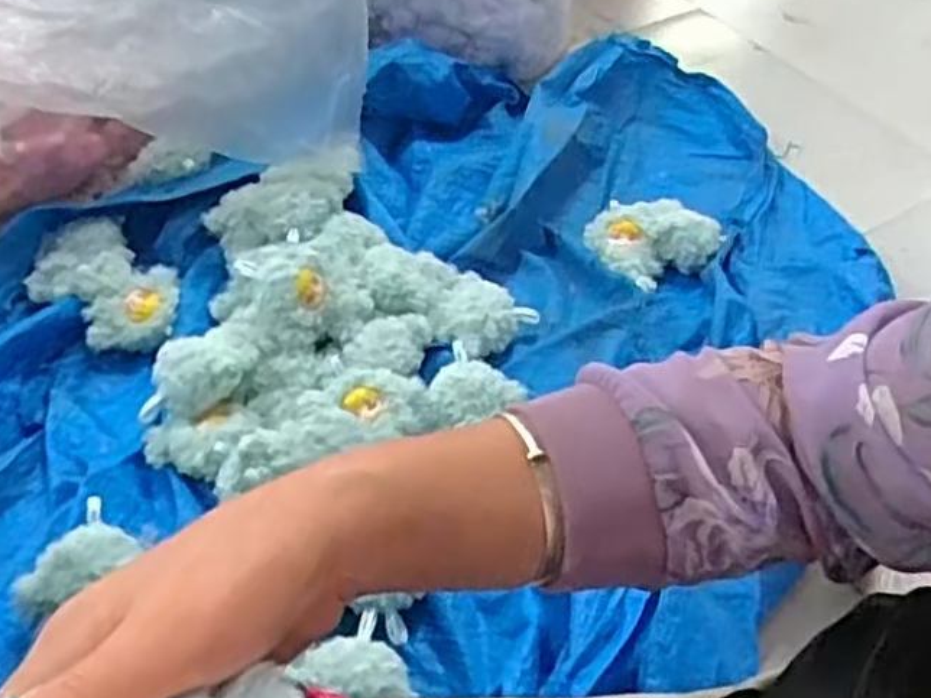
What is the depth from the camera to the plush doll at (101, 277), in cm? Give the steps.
Edge pixels: (48, 241), (168, 336)
Real size across the view ≈ 18.8 cm
Apparent size = √((168 - 48)² + (336 - 241)²) = 153 px
Focal length ≈ 930 px
Depth = focal length · real size / apparent size = 930 · 18.8 / 153 = 114.3 cm
